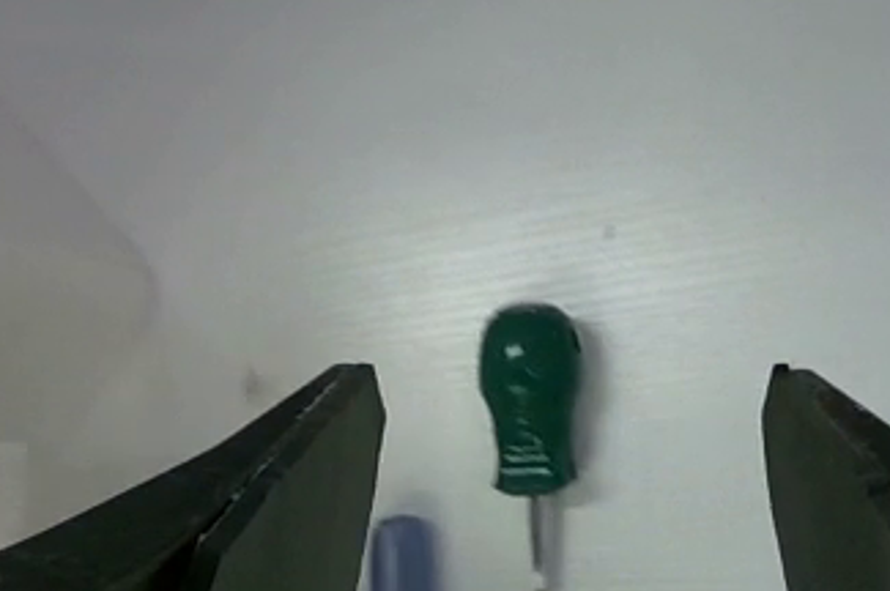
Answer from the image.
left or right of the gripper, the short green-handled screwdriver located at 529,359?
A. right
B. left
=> B
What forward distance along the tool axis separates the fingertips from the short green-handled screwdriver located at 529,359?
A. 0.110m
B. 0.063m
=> A
